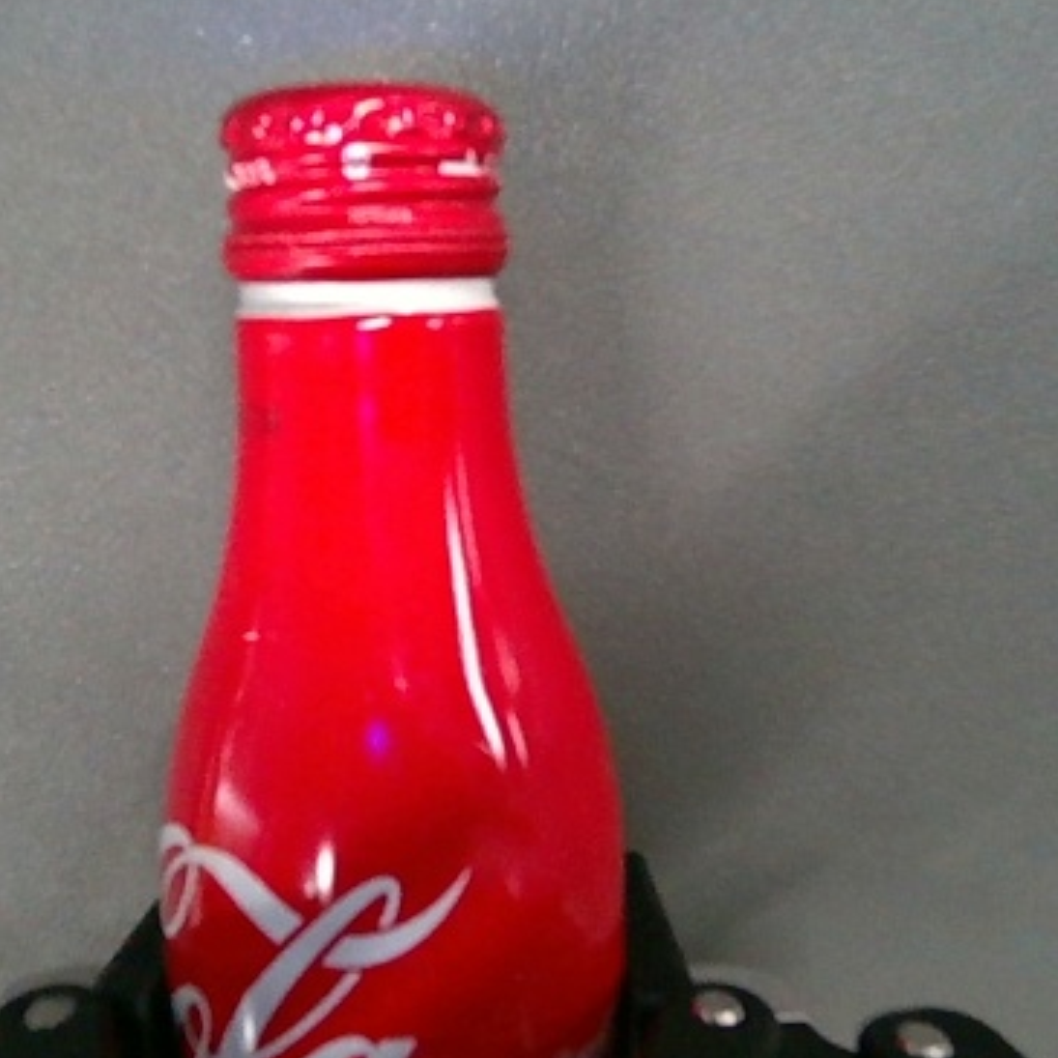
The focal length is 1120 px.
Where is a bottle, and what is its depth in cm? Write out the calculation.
Position in the image: (395, 856)
Edges: (201, 650), (575, 650)
Span in the image = 575 - 201 = 374 px
True span ≈ 3.8 cm
Depth = focal length · true span / span in the image = 1120 · 3.8 / 374 = 11.4 cm
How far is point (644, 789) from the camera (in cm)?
15.0
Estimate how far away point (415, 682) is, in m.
0.105
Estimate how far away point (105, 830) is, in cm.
14.8
